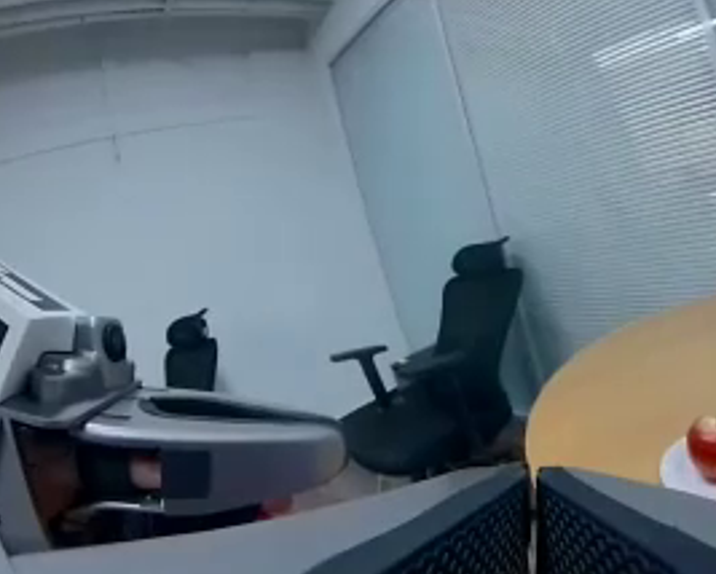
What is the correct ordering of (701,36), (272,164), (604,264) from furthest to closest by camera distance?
(272,164) > (604,264) > (701,36)

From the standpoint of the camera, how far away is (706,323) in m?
0.668

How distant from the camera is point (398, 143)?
6.965ft

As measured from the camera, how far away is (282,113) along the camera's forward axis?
8.375 feet

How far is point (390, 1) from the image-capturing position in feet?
6.174

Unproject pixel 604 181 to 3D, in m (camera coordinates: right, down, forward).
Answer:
(0.807, -0.368, 1.162)

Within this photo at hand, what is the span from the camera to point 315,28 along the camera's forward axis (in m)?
2.576

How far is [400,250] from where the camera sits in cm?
238.0

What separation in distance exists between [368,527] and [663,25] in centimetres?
140.6

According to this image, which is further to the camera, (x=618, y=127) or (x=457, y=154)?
(x=457, y=154)

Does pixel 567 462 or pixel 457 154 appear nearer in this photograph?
pixel 567 462

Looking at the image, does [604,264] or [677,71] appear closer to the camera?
[677,71]

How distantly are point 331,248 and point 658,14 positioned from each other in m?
2.095

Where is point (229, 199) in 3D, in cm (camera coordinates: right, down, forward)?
(-75.1, -48.4, 245.2)

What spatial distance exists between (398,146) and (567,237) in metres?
1.108

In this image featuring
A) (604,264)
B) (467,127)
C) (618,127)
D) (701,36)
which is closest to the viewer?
(701,36)

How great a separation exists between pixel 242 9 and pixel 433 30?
48.74 inches

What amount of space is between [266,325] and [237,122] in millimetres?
1203

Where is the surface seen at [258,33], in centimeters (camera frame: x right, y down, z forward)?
(-75.0, -160.0, 254.4)

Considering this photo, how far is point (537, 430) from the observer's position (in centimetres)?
60.2

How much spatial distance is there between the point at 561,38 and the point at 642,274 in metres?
0.901

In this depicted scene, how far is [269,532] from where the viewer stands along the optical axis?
0.079 meters

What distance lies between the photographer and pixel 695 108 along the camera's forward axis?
32.33 inches
